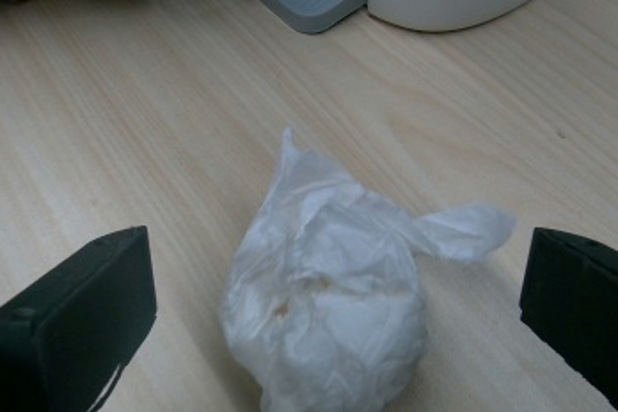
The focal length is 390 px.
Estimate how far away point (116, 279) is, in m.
0.070
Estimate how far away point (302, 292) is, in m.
0.092
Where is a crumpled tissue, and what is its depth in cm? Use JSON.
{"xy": [331, 301], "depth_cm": 9.0}
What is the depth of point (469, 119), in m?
0.172
